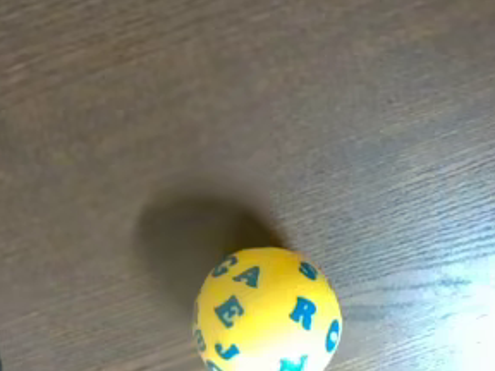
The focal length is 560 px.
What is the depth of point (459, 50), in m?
0.280
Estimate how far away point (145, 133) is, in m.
0.271
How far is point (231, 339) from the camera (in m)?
0.227
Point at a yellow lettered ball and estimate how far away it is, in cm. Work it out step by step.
Position in the image: (267, 316)
Opposite edges: (195, 322), (341, 322)
Size in pixels = 341 − 195 = 146 px
Physical size ≈ 6.3 cm
Depth = focal length × physical size ÷ size in pixels = 560 × 6.3 ÷ 146 = 24.2 cm
